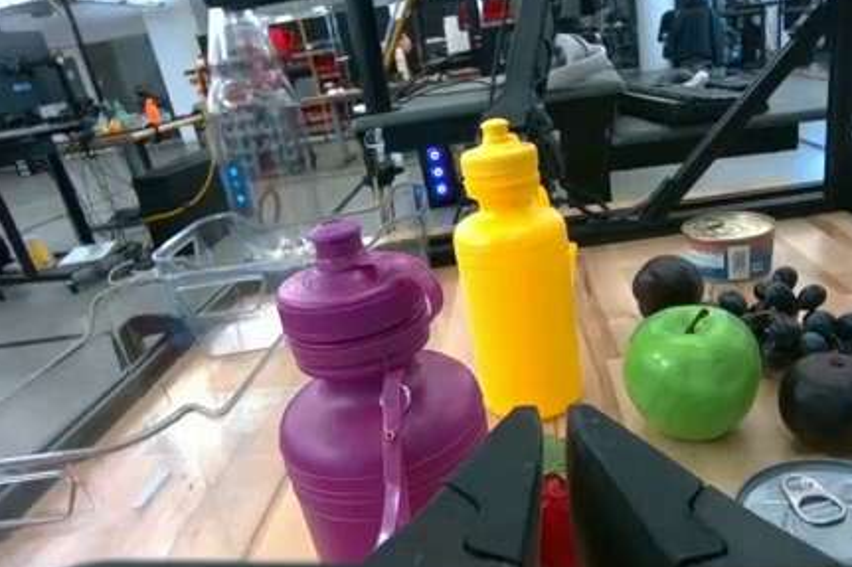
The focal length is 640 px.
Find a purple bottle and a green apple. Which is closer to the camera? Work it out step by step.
Purple bottle: pixel (382, 425), depth ≈ 19.6 cm
Green apple: pixel (694, 362), depth ≈ 35.9 cm
Comparison: 19.6 < 35.9
Answer: purple bottle
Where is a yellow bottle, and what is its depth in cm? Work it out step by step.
Location: (514, 251)
Edges: (489, 122), (543, 415)
Size in the image = sqrt((543 - 489)^2 + (415 - 122)^2) = 298 px
True size ≈ 19.5 cm
Depth = focal length * true size / size in the image = 640 * 19.5 / 298 = 41.9 cm
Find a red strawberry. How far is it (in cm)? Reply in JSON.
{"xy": [558, 550], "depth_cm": 28.4}
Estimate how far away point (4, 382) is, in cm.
294.0
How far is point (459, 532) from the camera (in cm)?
6.3
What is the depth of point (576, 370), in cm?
44.5
